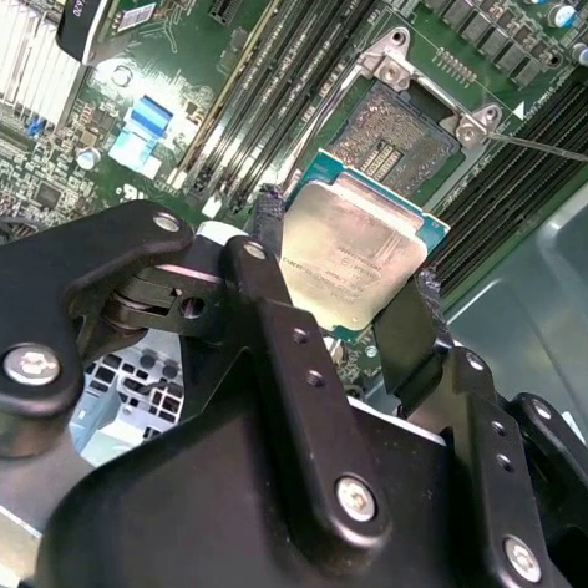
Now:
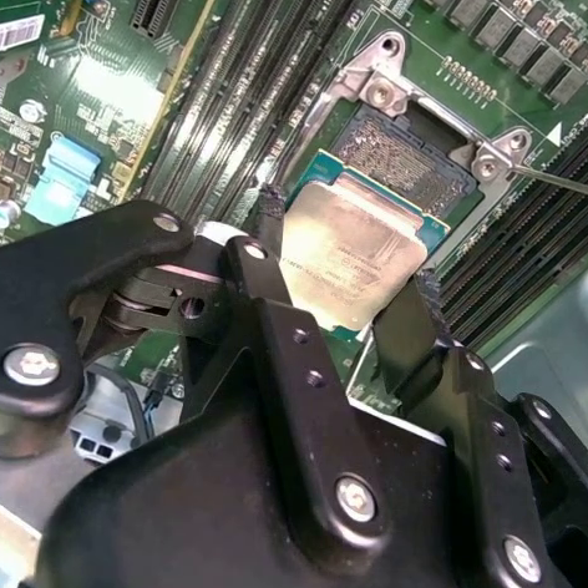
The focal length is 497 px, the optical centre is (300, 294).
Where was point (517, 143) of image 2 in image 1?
[491, 116]
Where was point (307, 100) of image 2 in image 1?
[334, 76]
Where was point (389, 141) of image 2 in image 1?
[394, 110]
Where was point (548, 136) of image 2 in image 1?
[514, 111]
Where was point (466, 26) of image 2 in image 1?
[454, 25]
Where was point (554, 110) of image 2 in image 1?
[519, 91]
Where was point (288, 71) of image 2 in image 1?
[321, 53]
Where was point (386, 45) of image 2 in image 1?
[396, 37]
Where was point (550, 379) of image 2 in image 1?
[512, 303]
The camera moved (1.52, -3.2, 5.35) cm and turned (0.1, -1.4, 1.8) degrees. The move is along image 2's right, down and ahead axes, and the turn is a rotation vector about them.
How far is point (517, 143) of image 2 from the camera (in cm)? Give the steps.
In image 1: (491, 116)
Lens distortion: small
Corrected for the turn = (491, 116) rotated by (-0.1, 1.4, -1.8) degrees = (499, 109)
Shift in y = 109 − 143 = -34 px
Pixels from centre = 109 − 294 = -185 px
Depth = (focal length × move down − pixels from centre × move ahead) / shift = (497 × (-3.2) − (-185) × 5.35) / (-34) = (-1590.4 − (-989.75)) / (-34) = -600.65 / (-34) = 17.7 cm
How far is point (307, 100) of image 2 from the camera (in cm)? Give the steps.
In image 1: (334, 76)
Lens distortion: small
Corrected for the turn = (334, 76) rotated by (-0.1, 1.4, -1.8) degrees = (339, 75)
Shift in x = 339 − 307 = 32 px
Pixels from centre = 339 − 300 = 39 px
Depth = (focal length × move right − pixels from centre × move ahead) / shift = (497 × 1.52 − 39 × 5.35) / 32 = (755.44 − 208.65) / 32 = 546.79 / 32 = 17.1 cm
